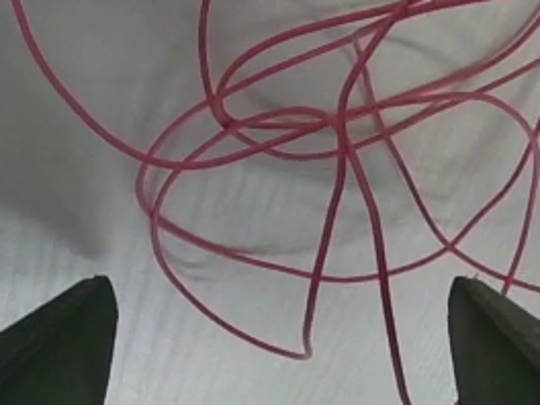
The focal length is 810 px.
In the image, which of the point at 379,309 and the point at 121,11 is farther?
the point at 379,309

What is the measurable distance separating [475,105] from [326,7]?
3.9cm

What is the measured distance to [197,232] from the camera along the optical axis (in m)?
0.16

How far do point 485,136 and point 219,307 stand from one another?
0.217 feet

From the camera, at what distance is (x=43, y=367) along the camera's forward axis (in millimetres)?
104

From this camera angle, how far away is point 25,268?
0.15 meters

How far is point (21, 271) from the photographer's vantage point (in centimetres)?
15.1

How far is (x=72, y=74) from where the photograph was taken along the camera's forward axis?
0.436ft

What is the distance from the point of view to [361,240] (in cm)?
16.8

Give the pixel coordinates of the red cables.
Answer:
[334,119]

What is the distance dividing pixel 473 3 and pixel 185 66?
0.180 feet

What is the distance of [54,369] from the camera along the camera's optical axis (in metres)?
0.11

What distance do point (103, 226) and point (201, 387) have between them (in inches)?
1.96

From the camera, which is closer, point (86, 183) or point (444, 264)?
point (86, 183)

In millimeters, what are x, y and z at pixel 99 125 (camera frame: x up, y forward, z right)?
(13, 139, -31)

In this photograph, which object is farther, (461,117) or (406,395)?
(406,395)

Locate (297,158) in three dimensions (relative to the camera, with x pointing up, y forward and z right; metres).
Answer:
(0.008, 0.153, 0.004)

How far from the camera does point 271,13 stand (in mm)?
137
